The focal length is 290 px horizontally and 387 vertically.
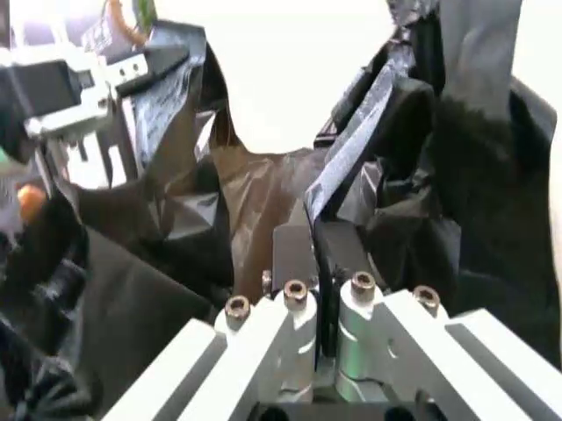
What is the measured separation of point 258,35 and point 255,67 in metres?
0.045

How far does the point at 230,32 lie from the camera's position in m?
0.594

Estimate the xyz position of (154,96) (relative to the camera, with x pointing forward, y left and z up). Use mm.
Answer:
(225, 96, 69)

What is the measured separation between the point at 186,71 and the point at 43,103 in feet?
0.319

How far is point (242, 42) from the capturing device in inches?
22.94

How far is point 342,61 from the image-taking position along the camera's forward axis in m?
0.475

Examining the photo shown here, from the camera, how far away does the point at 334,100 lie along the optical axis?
1.637 feet

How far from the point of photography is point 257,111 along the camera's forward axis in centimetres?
60.4

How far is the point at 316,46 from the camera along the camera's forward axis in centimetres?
49.3

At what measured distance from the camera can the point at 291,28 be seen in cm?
51.2

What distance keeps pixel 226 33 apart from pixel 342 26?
0.264 m

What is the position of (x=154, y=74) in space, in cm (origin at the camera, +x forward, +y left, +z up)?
(22.3, 9.6, 8.2)

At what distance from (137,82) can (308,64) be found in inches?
14.12

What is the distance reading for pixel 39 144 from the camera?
19.3cm

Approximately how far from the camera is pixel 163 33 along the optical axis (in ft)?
0.763

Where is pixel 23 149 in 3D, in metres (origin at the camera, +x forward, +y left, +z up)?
(0.190, 0.170, 0.032)

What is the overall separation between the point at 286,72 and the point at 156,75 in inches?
14.08
